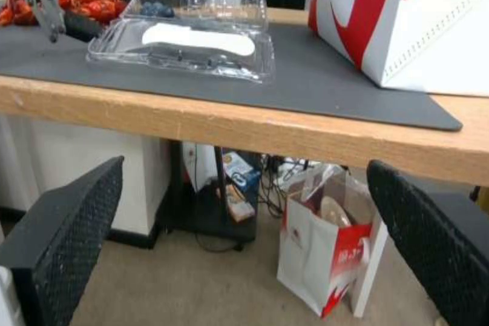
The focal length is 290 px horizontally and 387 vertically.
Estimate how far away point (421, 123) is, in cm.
24.3
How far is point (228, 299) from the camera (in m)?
1.11
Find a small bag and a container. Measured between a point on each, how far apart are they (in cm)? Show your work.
Small bag: at (328, 248), depth ≈ 94.4 cm
Container: at (187, 30), depth ≈ 34.8 cm
Offset across the image ≈ 51.6 cm
Depth offset = 94.4 - 34.8 = 59.6 cm
Total distance = √(offset across the image² + depth offset²) = √(51.6² + 59.6²) = 78.8 cm
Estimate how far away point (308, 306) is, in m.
1.09
